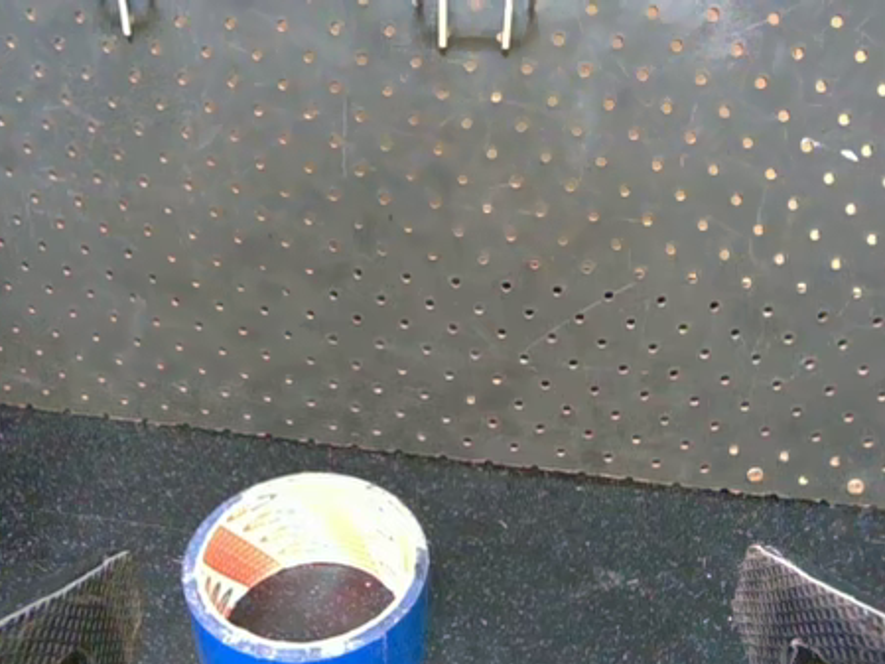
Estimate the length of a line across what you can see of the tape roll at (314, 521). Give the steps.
Actual span: about 8.4 cm
Edges: (186, 591), (424, 591)
Span in the image = 424 - 186 = 238 px
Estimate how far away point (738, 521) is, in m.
0.339
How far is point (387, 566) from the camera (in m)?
0.282
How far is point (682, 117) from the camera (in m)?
0.292
